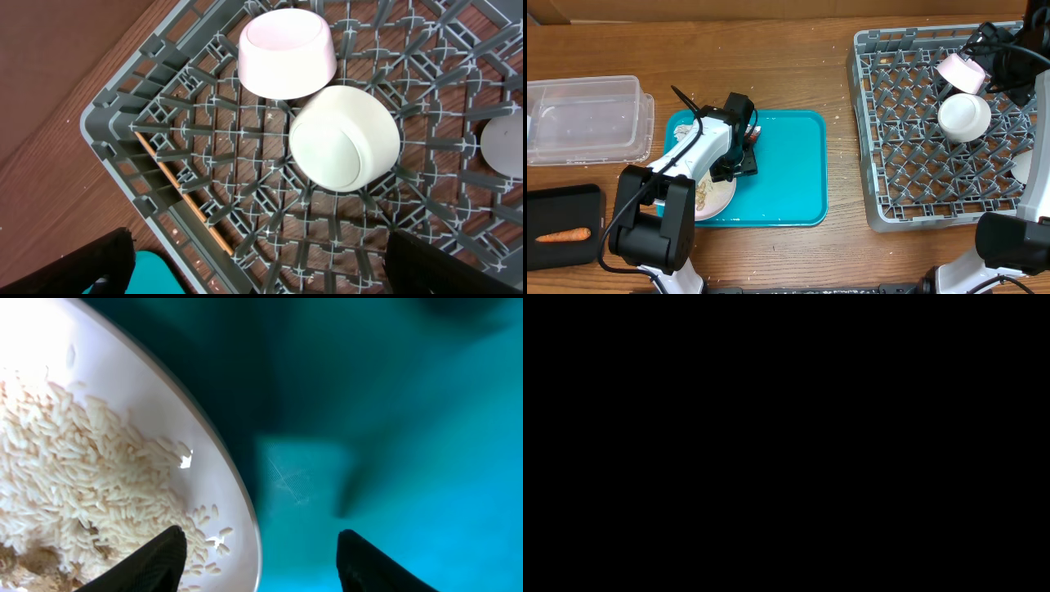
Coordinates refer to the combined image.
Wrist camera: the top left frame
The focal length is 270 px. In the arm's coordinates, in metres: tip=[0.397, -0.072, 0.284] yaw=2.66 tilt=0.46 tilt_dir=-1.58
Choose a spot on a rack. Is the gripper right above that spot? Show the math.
Rack: pixel (244, 220)
Where the gripper would land: (300, 172)
Gap right in the picture ≈ -0.087 m
Gap up in the picture ≈ -0.085 m
Picture right, in the arm's axes = (cos(yaw), sin(yaw)) = (cos(2.66), sin(2.66)) = (-0.886, 0.463)
Picture up, in the arm's axes = (-sin(yaw), cos(yaw)) = (-0.463, -0.886)
Move = gap right × picture right + gap up × picture up = -0.087 × (-0.886, 0.463) + (-0.085) × (-0.463, -0.886) = (0.116, 0.035) m
New position = tip + move = (0.397, -0.072) + (0.116, 0.035) = (0.513, -0.037) m
Distance to move = √(0.116² + 0.035²) = 0.121 m
Lined up (within 0.02 m)? 0.121 ≥ 0.02, so no
